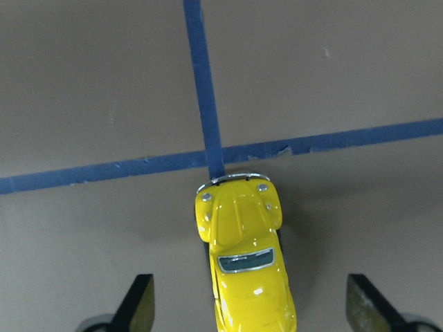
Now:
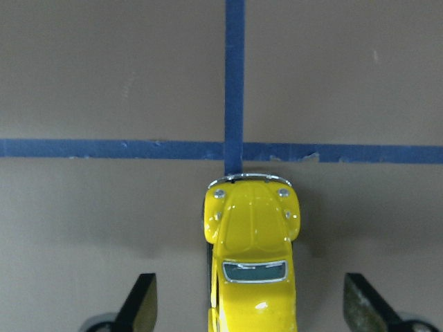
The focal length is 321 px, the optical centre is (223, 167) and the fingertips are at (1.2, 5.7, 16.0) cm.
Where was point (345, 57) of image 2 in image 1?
[300, 58]
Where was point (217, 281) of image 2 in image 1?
[215, 274]
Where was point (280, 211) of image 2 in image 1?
[262, 205]
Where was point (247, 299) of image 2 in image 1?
[243, 286]
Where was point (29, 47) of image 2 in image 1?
[19, 92]
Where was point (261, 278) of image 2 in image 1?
[253, 266]
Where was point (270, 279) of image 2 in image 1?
[261, 265]
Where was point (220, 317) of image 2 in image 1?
[222, 305]
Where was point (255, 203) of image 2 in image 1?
[239, 200]
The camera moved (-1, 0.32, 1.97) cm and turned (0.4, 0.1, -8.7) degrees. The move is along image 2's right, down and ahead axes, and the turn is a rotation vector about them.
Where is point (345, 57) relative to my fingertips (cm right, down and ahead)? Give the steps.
Same point in image 1: (300, 58)
Lens distortion: small
Corrected for the turn = (300, 58) rotated by (-0.4, -0.1, 8.7) degrees = (315, 73)
Shift in x = 315 − 345 = -30 px
Pixels from centre = 315 − 223 = 92 px
Depth = (focal length × move right − pixels from centre × move ahead) / shift = (321 × (-1) − 92 × 1.97) / (-30) = (-321 − 181.24) / (-30) = -502.24 / (-30) = 16.7 cm
Right of the camera = (x − centre x) × depth / focal length = (345 − 223) × 16.7 / 321 = 6.3 cm
Down from the camera = (y − centre y) × depth / focal length = (57 − 167) × 16.7 / 321 = -5.7 cm
From the fingertips = (right, down, depth) − fingertips = (6.3, -5.7, 16.7) − (1.2, 5.7, 16.0) = (5.1, -11.4, 0.7) cm
Between the fingers? no
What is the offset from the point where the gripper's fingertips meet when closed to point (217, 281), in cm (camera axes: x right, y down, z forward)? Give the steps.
Same point in image 1: (215, 274)
Lens distortion: small
Corrected for the turn = (215, 274) rotated by (-0.4, -0.1, 8.7) degrees = (198, 274)
Shift in x = 198 − 217 = -19 px
Pixels from centre = 198 − 223 = -25 px
Depth = (focal length × move right − pixels from centre × move ahead) / shift = (321 × (-1) − (-25) × 1.97) / (-19) = (-321 − (-49.25)) / (-19) = -271.75 / (-19) = 14.3 cm
Right of the camera = (x − centre x) × depth / focal length = (217 − 223) × 14.3 / 321 = -0.3 cm
Down from the camera = (y − centre y) × depth / focal length = (281 − 167) × 14.3 / 321 = 5.1 cm
From the fingertips = (right, down, depth) − fingertips = (-0.3, 5.1, 14.3) − (1.2, 5.7, 16.0) = (-1.5, -0.6, -1.7) cm
Between the fingers? yes
